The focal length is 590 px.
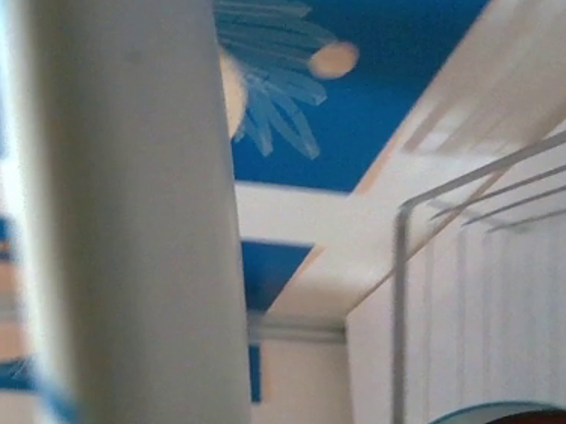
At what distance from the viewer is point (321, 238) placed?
2.449 ft

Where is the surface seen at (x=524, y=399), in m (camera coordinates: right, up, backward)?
(0.206, -0.162, -0.521)

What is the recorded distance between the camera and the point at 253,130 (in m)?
0.56

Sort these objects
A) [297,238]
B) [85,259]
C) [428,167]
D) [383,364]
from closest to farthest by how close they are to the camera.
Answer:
1. [85,259]
2. [428,167]
3. [297,238]
4. [383,364]

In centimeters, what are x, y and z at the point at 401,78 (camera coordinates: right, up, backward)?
(9.6, 10.9, -50.8)

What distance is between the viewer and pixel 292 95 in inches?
20.35

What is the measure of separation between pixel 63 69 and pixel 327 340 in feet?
3.24

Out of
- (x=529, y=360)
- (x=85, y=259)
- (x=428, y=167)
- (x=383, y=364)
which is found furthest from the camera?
(x=383, y=364)

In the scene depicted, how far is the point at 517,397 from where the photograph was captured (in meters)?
0.53

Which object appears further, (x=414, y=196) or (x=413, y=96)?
(x=414, y=196)

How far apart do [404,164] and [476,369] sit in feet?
0.71

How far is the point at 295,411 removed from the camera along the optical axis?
0.94m

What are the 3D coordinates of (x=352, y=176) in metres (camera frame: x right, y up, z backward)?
(0.071, 0.036, -0.631)

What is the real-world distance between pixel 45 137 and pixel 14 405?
2.989 ft

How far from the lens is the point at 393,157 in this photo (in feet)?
1.98

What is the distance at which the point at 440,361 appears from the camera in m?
0.67

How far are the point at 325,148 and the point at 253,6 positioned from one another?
18.6 cm

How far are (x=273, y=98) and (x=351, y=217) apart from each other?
9.01 inches

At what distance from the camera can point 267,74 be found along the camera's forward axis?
49.3cm

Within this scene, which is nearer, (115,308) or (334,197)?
(115,308)

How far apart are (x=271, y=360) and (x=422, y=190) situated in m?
0.44

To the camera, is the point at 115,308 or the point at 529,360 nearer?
the point at 115,308

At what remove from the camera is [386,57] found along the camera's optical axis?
0.48 m
